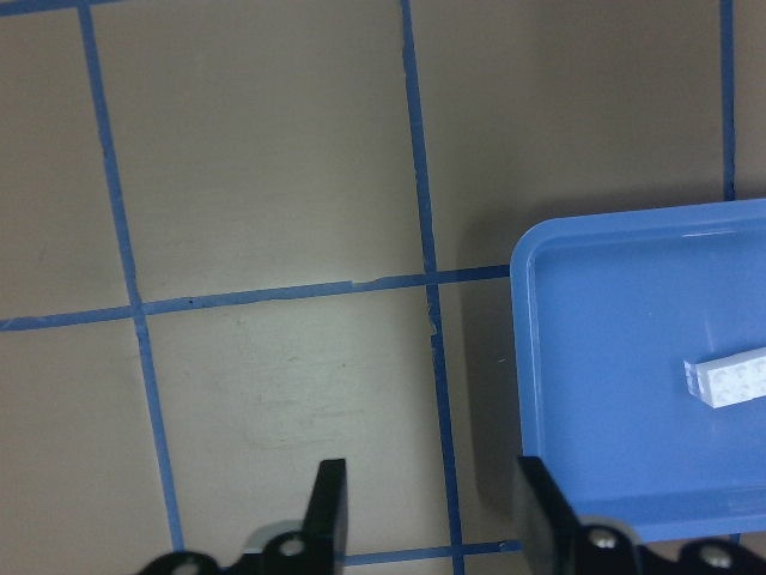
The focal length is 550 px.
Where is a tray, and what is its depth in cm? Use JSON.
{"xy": [626, 296], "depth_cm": 44.7}
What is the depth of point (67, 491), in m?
0.48
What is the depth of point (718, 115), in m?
0.43
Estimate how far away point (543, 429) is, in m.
0.46
